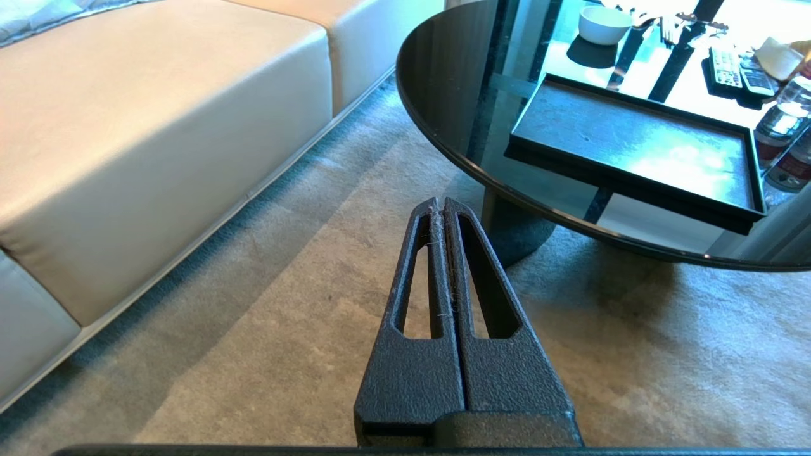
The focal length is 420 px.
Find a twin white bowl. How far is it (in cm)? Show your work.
Location: (604, 21)
Edge pixels: (579, 20), (626, 31)
Apparent size = √((626 − 579)² + (31 − 20)²) = 48 px
Actual size ≈ 10.5 cm
Depth = focal length × actual size / apparent size = 420 × 10.5 / 48 = 91.9 cm
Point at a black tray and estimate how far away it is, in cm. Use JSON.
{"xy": [671, 157], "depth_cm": 64.8}
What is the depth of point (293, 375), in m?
0.842
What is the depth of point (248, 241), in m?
1.074
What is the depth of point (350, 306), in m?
0.960
